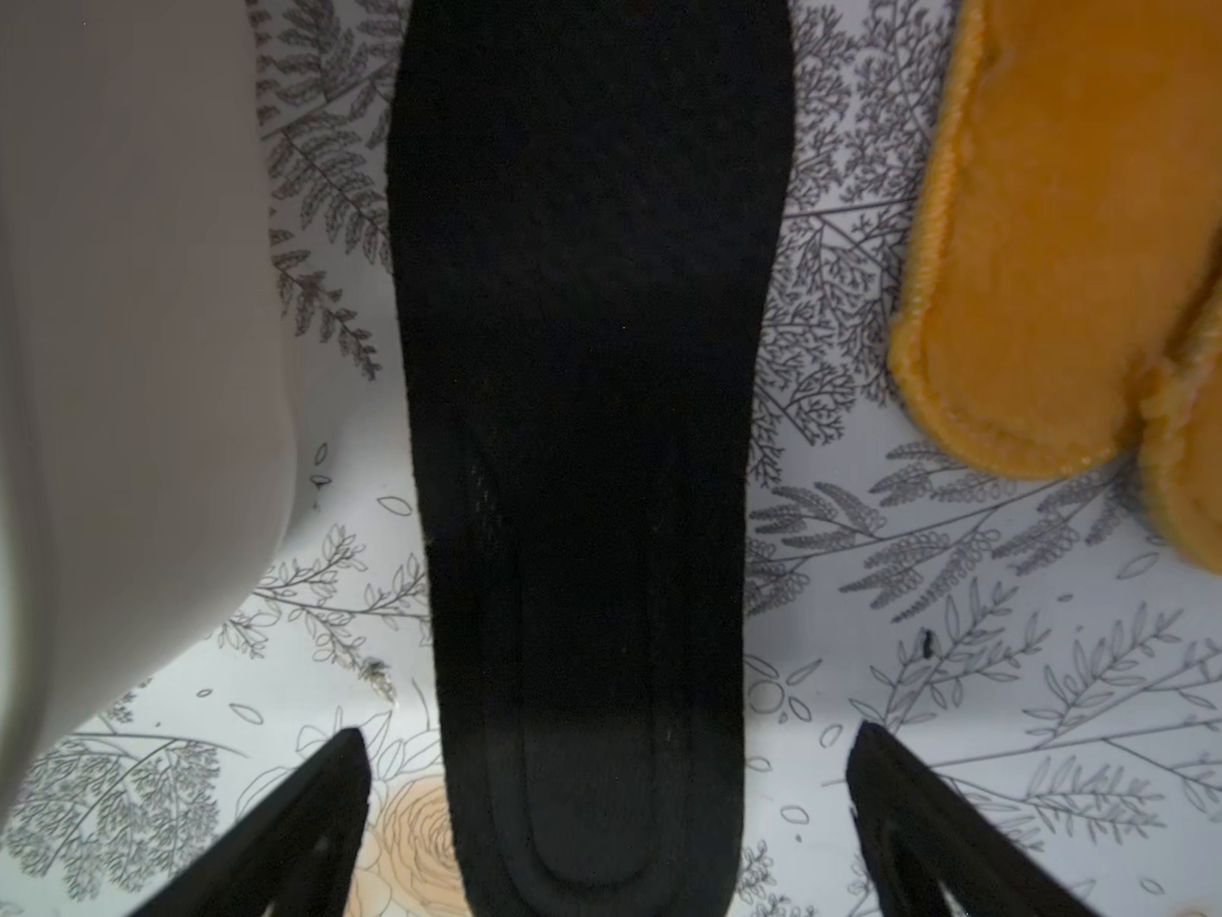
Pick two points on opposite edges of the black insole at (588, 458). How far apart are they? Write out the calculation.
True size ≈ 6.9 cm
Edge pixels: (412, 458), (747, 458)
Size in pixels = 747 − 412 = 335 px
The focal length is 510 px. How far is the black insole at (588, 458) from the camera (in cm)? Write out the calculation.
Depth = focal length × true size ÷ size in pixels = 510 × 6.9 ÷ 335 = 10.5 cm
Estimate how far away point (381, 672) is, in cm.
12.2
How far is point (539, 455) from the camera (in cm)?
10.5
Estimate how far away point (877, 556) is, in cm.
11.3
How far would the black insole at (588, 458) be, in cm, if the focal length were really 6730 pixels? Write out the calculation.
Depth = focal length × true size ÷ size in pixels = 6730 × 6.9 ÷ 335 = 138.6 cm
